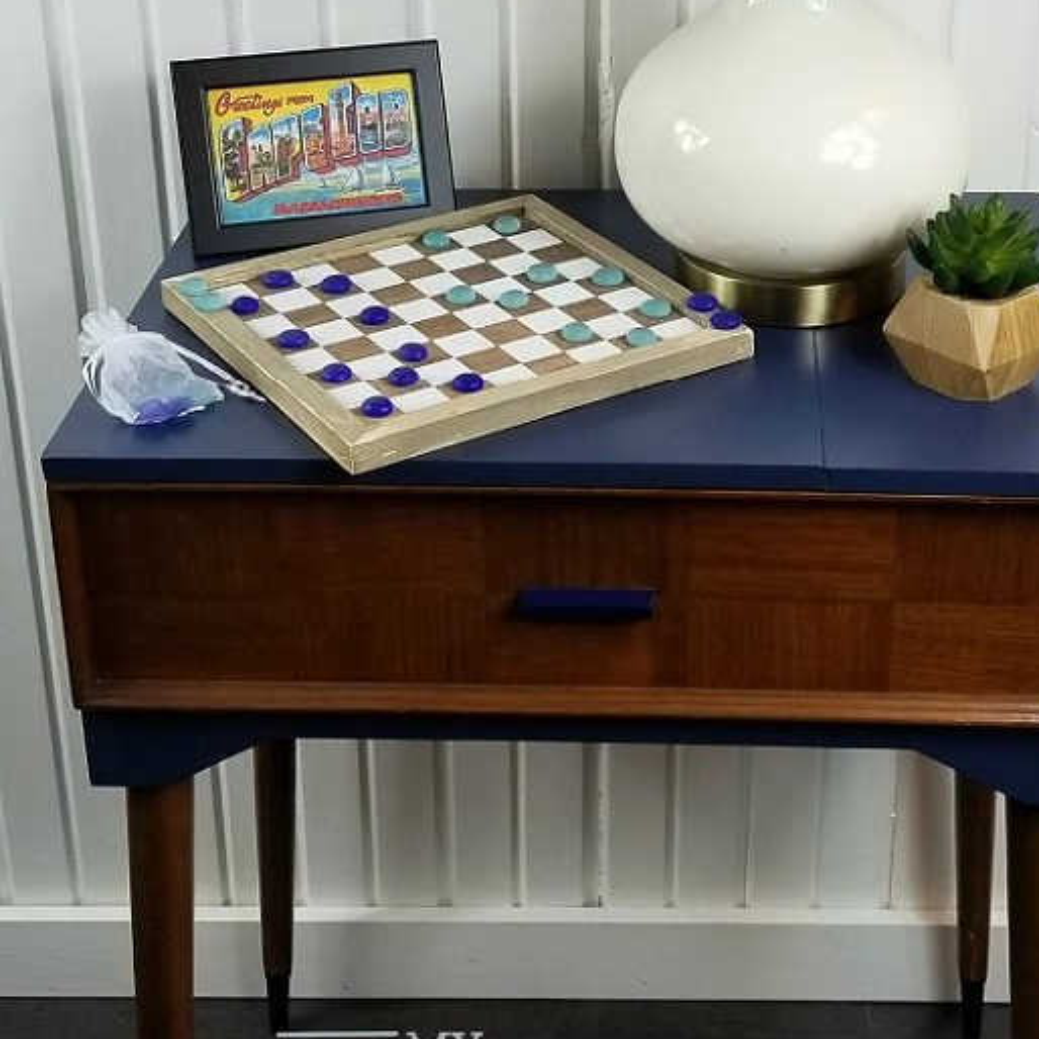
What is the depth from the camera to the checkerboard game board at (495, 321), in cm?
139.8
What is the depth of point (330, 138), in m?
1.510
